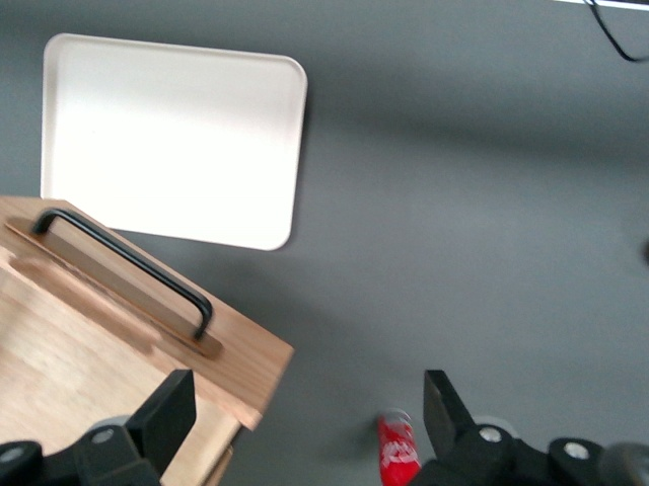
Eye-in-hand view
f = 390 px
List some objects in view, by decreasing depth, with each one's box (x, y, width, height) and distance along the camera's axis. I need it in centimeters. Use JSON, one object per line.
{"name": "white rectangular tray", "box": [41, 34, 265, 216], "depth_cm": 56.6}
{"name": "red soda can", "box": [378, 409, 43, 77], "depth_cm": 48.2}
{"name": "wooden box", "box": [0, 196, 292, 290], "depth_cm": 38.2}

